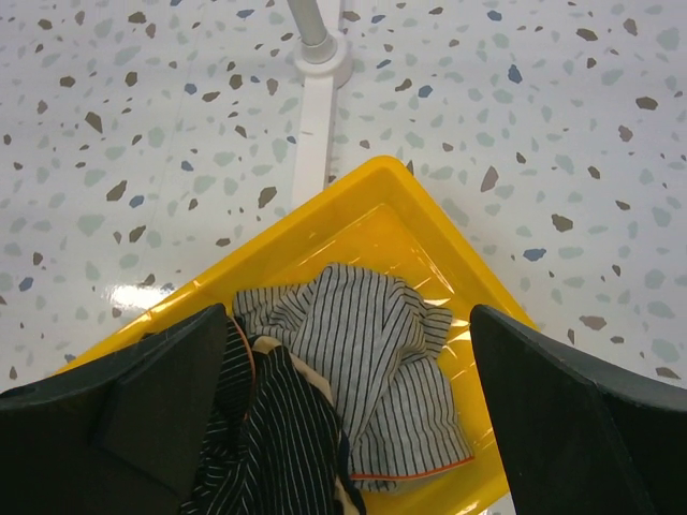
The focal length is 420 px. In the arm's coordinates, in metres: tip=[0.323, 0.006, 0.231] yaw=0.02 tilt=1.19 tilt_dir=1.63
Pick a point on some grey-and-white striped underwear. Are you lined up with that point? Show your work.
Grey-and-white striped underwear: at (365, 355)
Where the gripper would land if it went straight down: (374, 355)
Error right in the picture ≈ -0.005 m
Error up in the picture ≈ 0.000 m
Picture right, in the arm's axes = (cos(yaw), sin(yaw)) = (cos(0.02), sin(0.02)) = (1.000, 0.020)
Picture up, in the arm's axes = (-sin(yaw), cos(yaw)) = (-0.020, 1.000)
Move = error right × picture right + error up × picture up = -0.005 × (1.000, 0.020) + 0.000 × (-0.020, 1.000) = (-0.005, 0.000) m
New position = tip + move = (0.323, 0.006) + (-0.005, 0.000) = (0.318, 0.006) m
Distance to move = √((-0.005)² + 0.000²) = 0.005 m
Lined up (within 0.02 m)? 0.005 < 0.02, so yes
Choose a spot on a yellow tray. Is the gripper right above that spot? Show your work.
Yellow tray: at (378, 173)
Where the gripper would land if it went straight down: (374, 355)
Error right in the picture ≈ 0.006 m
Error up in the picture ≈ 0.143 m
Picture right, in the arm's axes = (cos(yaw), sin(yaw)) = (cos(0.02), sin(0.02)) = (1.000, 0.020)
Picture up, in the arm's axes = (-sin(yaw), cos(yaw)) = (-0.020, 1.000)
Move = error right × picture right + error up × picture up = 0.006 × (1.000, 0.020) + 0.143 × (-0.020, 1.000) = (0.003, 0.143) m
New position = tip + move = (0.323, 0.006) + (0.003, 0.143) = (0.326, 0.149) m
Distance to move = √(0.003² + 0.143²) = 0.143 m
Lined up (within 0.02 m)? 0.143 ≥ 0.02, so no
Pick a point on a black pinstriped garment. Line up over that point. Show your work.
Black pinstriped garment: at (274, 440)
Where the gripper would land if it went straight down: (374, 355)
Error right in the picture ≈ -0.057 m
Error up in the picture ≈ -0.053 m
Picture right, in the arm's axes = (cos(yaw), sin(yaw)) = (cos(0.02), sin(0.02)) = (1.000, 0.020)
Picture up, in the arm's axes = (-sin(yaw), cos(yaw)) = (-0.020, 1.000)
Move = error right × picture right + error up × picture up = -0.057 × (1.000, 0.020) + (-0.053) × (-0.020, 1.000) = (-0.056, -0.054) m
New position = tip + move = (0.323, 0.006) + (-0.056, -0.054) = (0.267, -0.048) m
Distance to move = √((-0.056)² + (-0.054)²) = 0.078 m
Lined up to begin with (within 0.02 m)? 0.078 ≥ 0.02, so no
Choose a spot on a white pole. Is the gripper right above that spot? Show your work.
White pole: at (309, 21)
Where the gripper would land if it went straight down: (374, 355)
Error right in the picture ≈ -0.051 m
Error up in the picture ≈ 0.286 m
Picture right, in the arm's axes = (cos(yaw), sin(yaw)) = (cos(0.02), sin(0.02)) = (1.000, 0.020)
Picture up, in the arm's axes = (-sin(yaw), cos(yaw)) = (-0.020, 1.000)
Move = error right × picture right + error up × picture up = -0.051 × (1.000, 0.020) + 0.286 × (-0.020, 1.000) = (-0.057, 0.285) m
New position = tip + move = (0.323, 0.006) + (-0.057, 0.285) = (0.266, 0.291) m
Distance to move = √((-0.057)² + 0.285²) = 0.291 m
Lined up (within 0.02 m)? 0.291 ≥ 0.02, so no
